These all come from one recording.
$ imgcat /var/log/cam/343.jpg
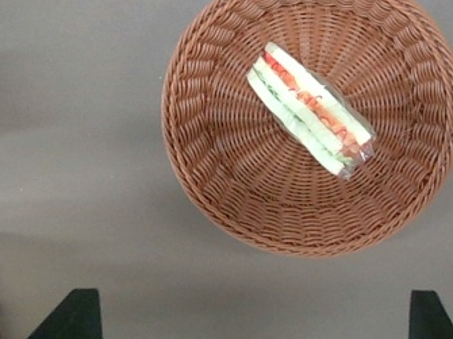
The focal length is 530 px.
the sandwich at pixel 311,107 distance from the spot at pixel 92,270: 34 centimeters
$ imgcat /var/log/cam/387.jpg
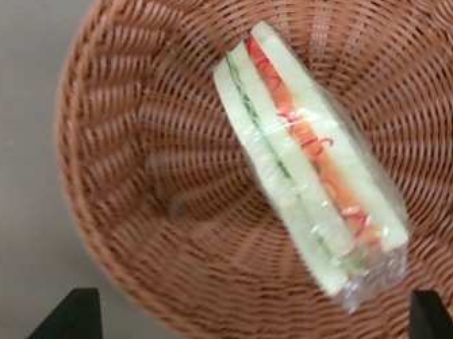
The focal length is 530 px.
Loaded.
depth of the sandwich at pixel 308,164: 26 centimeters
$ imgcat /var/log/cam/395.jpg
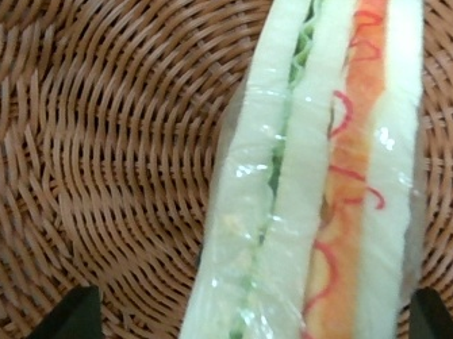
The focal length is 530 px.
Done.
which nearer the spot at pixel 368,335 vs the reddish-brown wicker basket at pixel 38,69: the spot at pixel 368,335
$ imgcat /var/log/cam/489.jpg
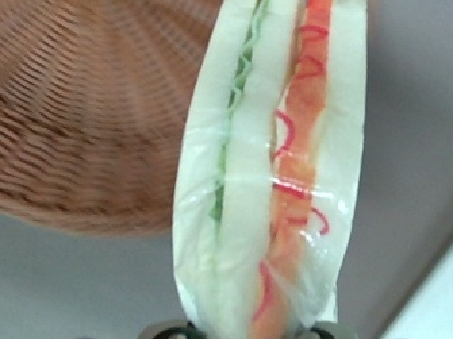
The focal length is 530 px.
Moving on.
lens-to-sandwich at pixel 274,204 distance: 13 centimeters
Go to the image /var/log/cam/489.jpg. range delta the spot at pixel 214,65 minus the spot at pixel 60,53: -16 centimeters
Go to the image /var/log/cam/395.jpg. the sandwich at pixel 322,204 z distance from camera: 13 centimeters
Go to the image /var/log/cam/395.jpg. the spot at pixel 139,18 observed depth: 21 centimeters
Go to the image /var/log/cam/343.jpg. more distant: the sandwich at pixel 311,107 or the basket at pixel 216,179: the basket
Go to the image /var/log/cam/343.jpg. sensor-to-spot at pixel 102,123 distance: 59 centimeters
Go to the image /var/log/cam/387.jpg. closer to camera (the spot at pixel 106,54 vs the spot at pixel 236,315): the spot at pixel 106,54
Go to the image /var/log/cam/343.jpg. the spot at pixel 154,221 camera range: 61 centimeters
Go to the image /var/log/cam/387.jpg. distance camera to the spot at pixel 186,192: 37 centimeters
